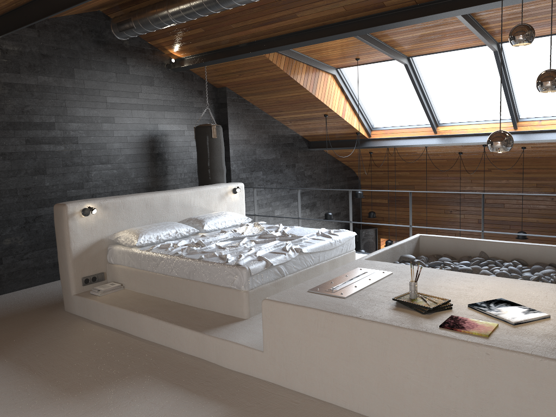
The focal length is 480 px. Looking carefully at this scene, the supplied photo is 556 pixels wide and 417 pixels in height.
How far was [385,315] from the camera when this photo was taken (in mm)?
2781

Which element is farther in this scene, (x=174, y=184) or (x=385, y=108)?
(x=385, y=108)

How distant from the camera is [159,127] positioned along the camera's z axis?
24.1 feet

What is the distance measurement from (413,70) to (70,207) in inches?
219

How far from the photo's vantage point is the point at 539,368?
219 centimetres

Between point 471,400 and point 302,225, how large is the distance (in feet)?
25.5

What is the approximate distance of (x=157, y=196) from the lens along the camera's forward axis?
18.2 feet

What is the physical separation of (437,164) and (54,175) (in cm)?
737

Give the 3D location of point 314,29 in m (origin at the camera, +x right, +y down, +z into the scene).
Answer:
(0.44, -2.19, 5.92)

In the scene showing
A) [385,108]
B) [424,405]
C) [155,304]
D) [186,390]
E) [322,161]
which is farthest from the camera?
[322,161]

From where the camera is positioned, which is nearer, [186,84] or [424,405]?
[424,405]

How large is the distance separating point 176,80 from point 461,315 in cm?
611

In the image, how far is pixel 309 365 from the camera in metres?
3.02

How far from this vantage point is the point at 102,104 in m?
6.57

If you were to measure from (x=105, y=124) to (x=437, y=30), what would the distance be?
4601 mm

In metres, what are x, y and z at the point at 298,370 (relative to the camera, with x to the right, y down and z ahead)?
(0.13, 1.05, 3.09)

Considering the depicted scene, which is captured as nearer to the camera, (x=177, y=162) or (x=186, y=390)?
(x=186, y=390)

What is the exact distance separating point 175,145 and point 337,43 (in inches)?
115

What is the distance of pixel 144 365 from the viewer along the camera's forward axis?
11.8ft

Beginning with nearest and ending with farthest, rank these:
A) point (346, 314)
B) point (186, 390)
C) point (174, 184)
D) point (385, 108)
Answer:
point (346, 314) < point (186, 390) < point (174, 184) < point (385, 108)

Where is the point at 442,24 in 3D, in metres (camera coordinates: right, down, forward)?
(2.06, -2.29, 6.02)

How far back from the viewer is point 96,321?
4.56m

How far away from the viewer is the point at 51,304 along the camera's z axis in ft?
17.0
